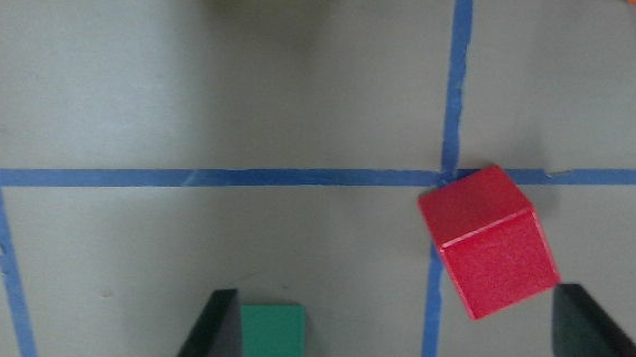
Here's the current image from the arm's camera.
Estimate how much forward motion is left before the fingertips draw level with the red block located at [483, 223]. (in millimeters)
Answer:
81
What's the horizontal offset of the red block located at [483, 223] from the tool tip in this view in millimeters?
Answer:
49 right
